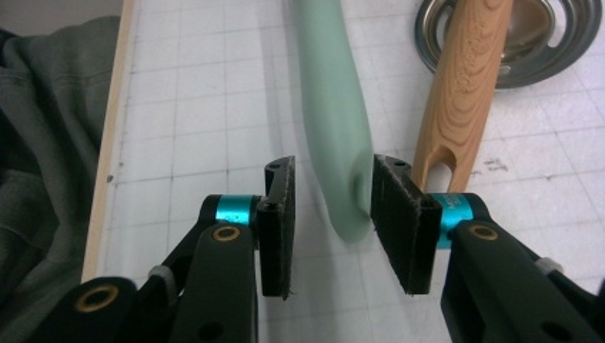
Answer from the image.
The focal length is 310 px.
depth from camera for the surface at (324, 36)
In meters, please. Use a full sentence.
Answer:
In camera coordinates, the surface at (324, 36) has a depth of 0.116 m.
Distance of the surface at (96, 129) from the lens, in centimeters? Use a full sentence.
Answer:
The surface at (96, 129) sits 23.6 cm from the camera.
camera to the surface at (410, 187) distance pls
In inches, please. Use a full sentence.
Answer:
The estimated depth of the surface at (410, 187) from the camera is 2.9 in.
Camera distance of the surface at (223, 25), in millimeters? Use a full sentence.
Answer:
From where the picture was taken, the surface at (223, 25) is about 163 mm away.
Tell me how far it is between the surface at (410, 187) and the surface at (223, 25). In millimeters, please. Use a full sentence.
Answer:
A string stretched from the surface at (410, 187) to the surface at (223, 25) would measure 138 mm.
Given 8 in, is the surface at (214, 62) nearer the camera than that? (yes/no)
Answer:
yes
